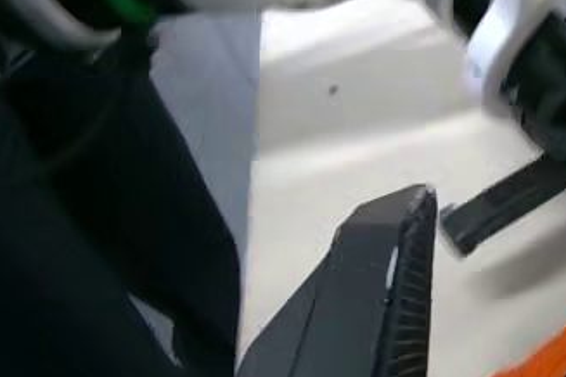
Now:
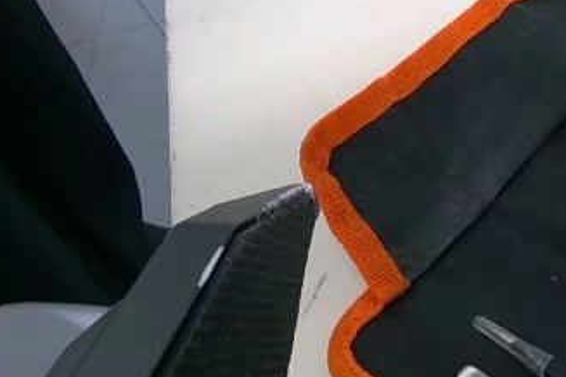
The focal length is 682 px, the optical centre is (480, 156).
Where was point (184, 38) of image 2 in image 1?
[267, 201]
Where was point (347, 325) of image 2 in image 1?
out of view
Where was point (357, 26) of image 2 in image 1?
hidden
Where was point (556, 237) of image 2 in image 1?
out of view
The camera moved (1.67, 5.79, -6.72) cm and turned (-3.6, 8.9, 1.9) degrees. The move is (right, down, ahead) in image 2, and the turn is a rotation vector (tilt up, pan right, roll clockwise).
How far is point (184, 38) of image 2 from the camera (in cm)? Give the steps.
In image 1: (267, 201)
Lens distortion: small
Corrected for the turn = (267, 201) rotated by (3.6, -8.9, -1.9) degrees = (146, 169)
Parallax in y = 169 - 38 = 131 px
Pixels from centre = 169 - 156 = 13 px
Depth = (focal length * move down - pixels from centre * move ahead) / parallax = (682 * 5.79 - 13 * (-6.72)) / 131 = (3948.78 - (-87.36)) / 131 = 4036.14 / 131 = 30.8 cm
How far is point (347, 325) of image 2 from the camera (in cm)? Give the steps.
In image 1: out of view, so can't triangulate
Estimated depth ~ 19.4 cm
